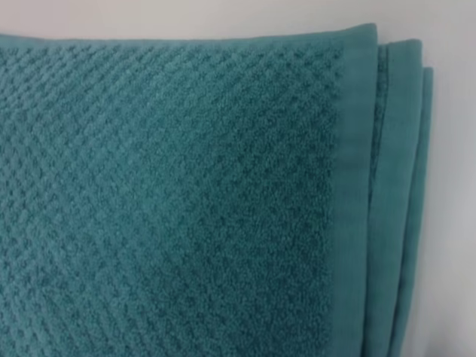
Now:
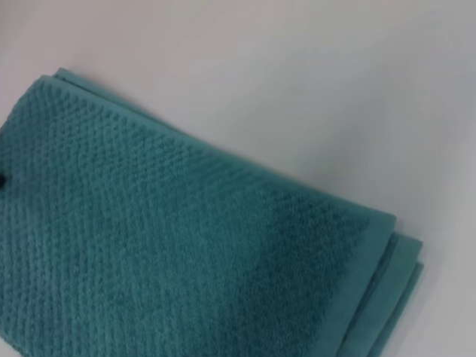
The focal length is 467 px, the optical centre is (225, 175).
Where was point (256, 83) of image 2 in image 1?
out of view
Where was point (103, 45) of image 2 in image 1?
out of view
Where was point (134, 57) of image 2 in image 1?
out of view
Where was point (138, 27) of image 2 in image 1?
out of view
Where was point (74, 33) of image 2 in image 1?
out of view
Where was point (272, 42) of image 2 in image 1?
out of view
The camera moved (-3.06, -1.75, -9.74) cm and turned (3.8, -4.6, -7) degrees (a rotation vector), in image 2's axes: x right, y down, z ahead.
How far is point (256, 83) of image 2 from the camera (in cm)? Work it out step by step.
In image 1: out of view, so can't triangulate
Estimated depth ≈ 32.6 cm
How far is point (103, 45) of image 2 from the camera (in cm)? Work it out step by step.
In image 1: out of view, so can't triangulate
Estimated depth ≈ 35.0 cm
